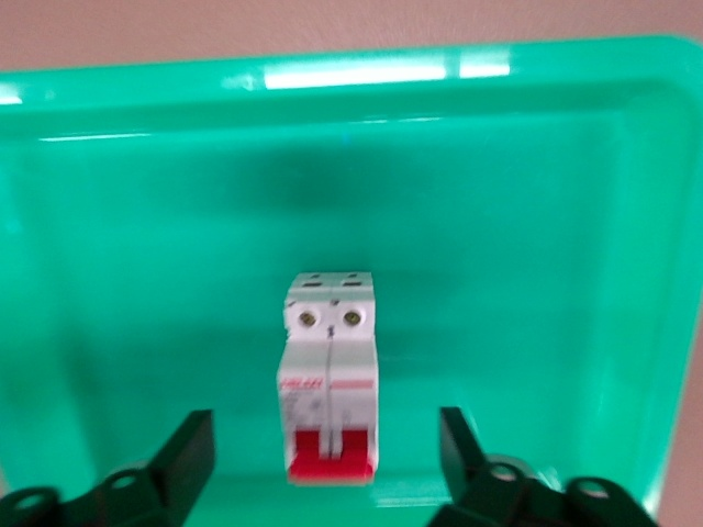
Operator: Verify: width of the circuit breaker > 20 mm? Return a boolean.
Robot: true
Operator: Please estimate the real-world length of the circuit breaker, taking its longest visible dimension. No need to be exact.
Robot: 90 mm
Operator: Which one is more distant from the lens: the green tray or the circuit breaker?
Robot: the green tray
